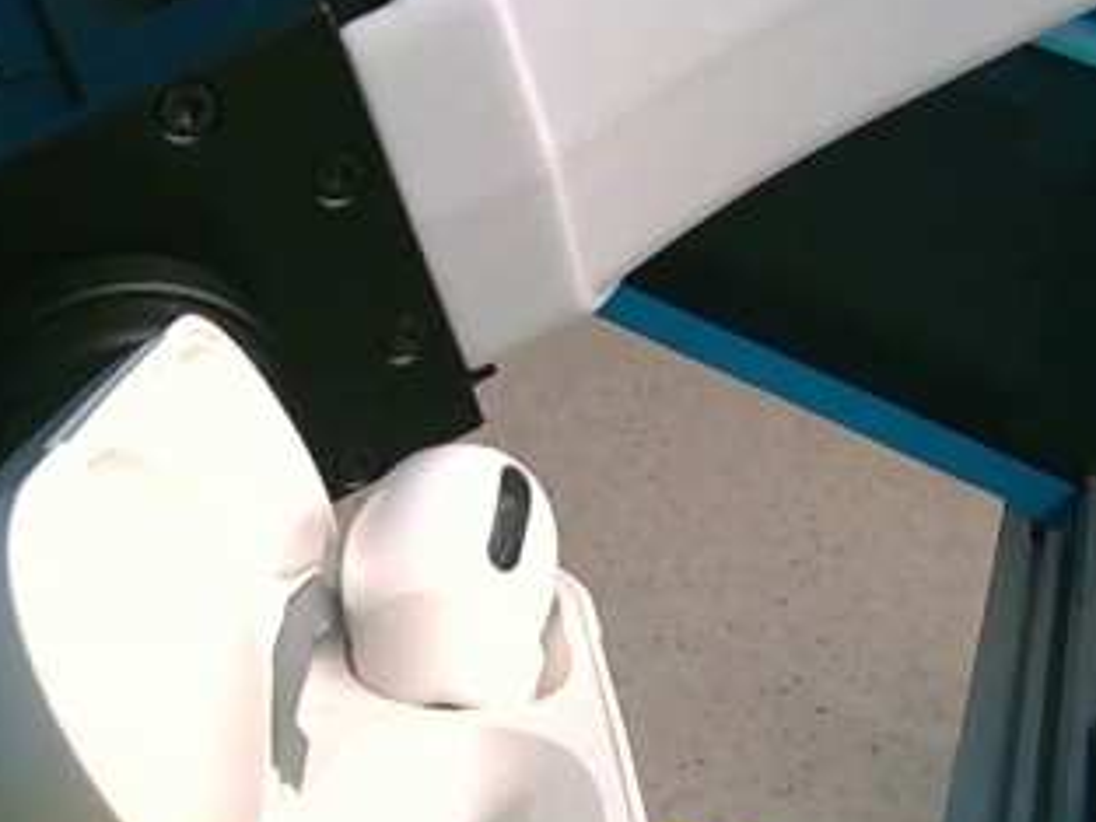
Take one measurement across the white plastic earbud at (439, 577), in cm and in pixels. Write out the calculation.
True span ≈ 1.4 cm
Opposite edges: (341, 577), (555, 577)
Span in the image = 555 − 341 = 214 px
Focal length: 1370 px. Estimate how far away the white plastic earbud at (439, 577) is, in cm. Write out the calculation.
Distance = focal length × true span / span in the image = 1370 × 1.4 / 214 = 9.0 cm
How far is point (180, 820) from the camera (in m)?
0.060
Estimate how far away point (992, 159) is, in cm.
69.4
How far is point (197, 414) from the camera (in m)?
0.090
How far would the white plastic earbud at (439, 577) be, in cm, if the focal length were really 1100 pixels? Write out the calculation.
Distance = focal length × true span / span in the image = 1100 × 1.4 / 214 = 7.2 cm
